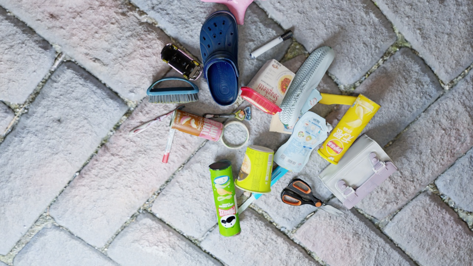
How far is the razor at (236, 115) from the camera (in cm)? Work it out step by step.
Edges: (202, 115), (251, 115)
Real span across the line of sight ≈ 14.2 cm
Span in pixels = 251 - 202 = 49 px
Focal length ≈ 340 px
Distance = focal length · real span / span in pixels = 340 · 14.2 / 49 = 98.5 cm
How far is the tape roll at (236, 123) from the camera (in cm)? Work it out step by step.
Edges: (220, 136), (249, 136)
Real span across the line of sight ≈ 8.5 cm
Span in pixels = 249 - 220 = 29 px
Distance = focal length · real span / span in pixels = 340 · 8.5 / 29 = 99.7 cm
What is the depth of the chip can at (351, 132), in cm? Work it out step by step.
Edges: (335, 94), (335, 164)
Real span across the line of sight ≈ 20.4 cm
Span in pixels = 164 - 94 = 70 px
Distance = focal length · real span / span in pixels = 340 · 20.4 / 70 = 99.1 cm
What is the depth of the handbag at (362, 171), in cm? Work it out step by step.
Edges: (333, 194), (382, 149)
Real span across the line of sight ≈ 20.5 cm
Span in pixels = √((382 - 333)² + (194 - 149)²) = 67 px
Distance = focal length · real span / span in pixels = 340 · 20.5 / 67 = 104.0 cm
